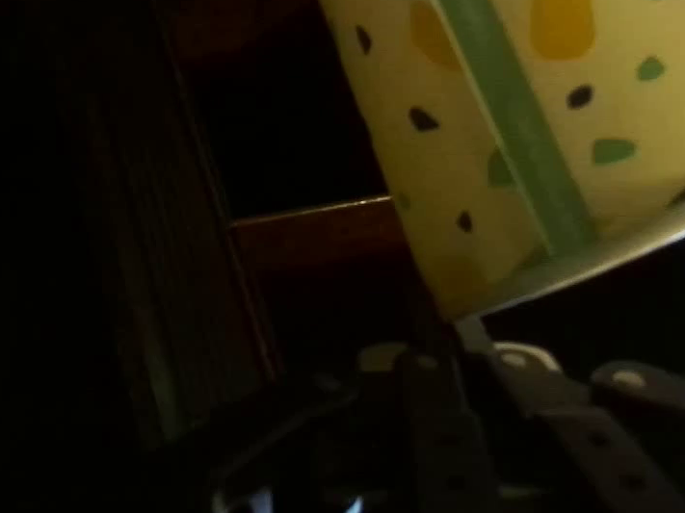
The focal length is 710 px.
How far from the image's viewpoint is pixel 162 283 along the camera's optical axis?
0.245 metres

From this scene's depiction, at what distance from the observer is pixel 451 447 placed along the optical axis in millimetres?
94

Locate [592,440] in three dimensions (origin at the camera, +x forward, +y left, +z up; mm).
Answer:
(98, -34, -25)

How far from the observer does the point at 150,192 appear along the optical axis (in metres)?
0.259

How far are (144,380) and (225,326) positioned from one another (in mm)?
32

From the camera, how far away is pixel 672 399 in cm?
11.2

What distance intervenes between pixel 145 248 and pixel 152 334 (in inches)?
1.27

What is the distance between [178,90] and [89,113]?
1.42 inches

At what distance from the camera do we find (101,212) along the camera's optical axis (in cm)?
25.3

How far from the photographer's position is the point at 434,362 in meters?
0.121

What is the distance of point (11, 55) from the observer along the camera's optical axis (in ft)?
0.983

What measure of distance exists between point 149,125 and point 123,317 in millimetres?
79

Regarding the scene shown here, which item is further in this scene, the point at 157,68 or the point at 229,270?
the point at 157,68

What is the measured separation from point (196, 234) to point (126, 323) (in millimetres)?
41

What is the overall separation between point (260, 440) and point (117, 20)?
0.237 m

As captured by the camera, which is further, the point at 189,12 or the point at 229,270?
the point at 189,12

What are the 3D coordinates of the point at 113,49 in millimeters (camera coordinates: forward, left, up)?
(282, 94, 84)

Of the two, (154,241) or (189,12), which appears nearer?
(154,241)

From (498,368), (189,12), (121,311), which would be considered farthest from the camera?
(189,12)

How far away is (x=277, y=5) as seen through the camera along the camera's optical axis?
1.150 feet

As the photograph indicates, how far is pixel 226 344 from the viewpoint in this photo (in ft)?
0.788

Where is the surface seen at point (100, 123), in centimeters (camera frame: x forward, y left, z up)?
(26.8, 9.4, 5.1)

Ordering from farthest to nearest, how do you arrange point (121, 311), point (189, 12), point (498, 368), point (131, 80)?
point (189, 12)
point (131, 80)
point (121, 311)
point (498, 368)
